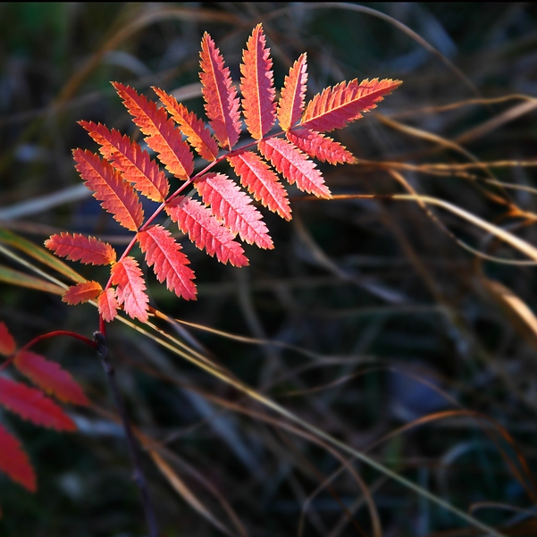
depth of the surface at (233, 206) ... 24 cm
the red leaflet at (219, 94) depth from viewpoint ... 24 cm
the surface at (108, 297) range from camera ... 24 cm
measured depth of the surface at (117, 159) ... 24 cm
measured distance the red leaflet at (219, 94) to the surface at (123, 149) ... 4 cm
distance the surface at (108, 297) to the surface at (233, 206) ... 5 cm
